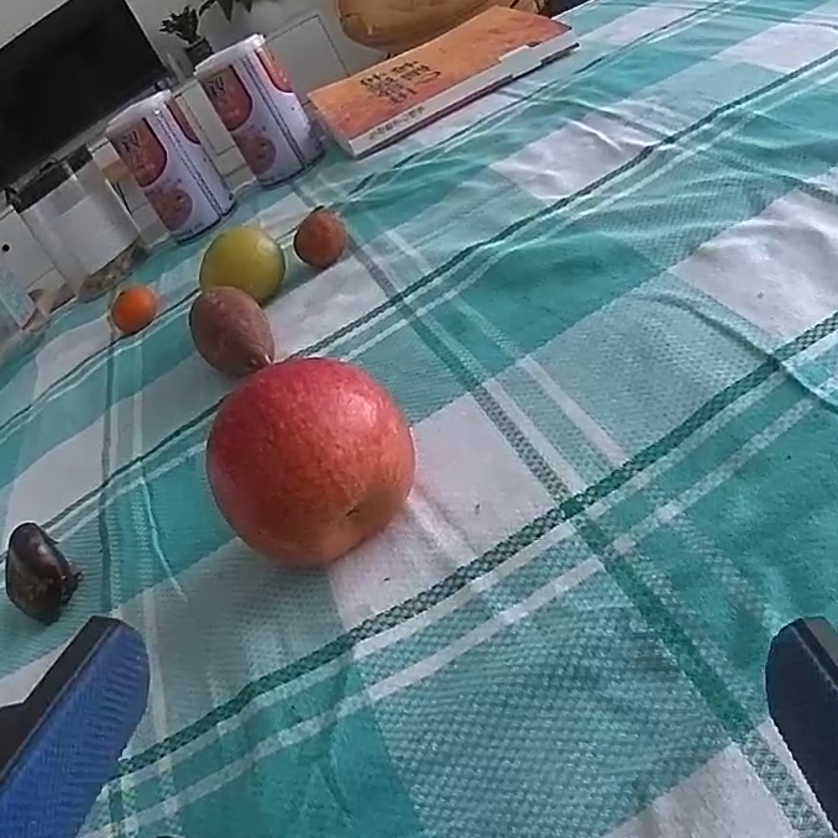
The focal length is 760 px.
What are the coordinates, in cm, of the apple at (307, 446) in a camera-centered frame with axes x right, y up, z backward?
-4.3, -1.2, -22.1

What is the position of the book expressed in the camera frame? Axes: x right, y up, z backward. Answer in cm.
-3.4, 25.2, -57.1

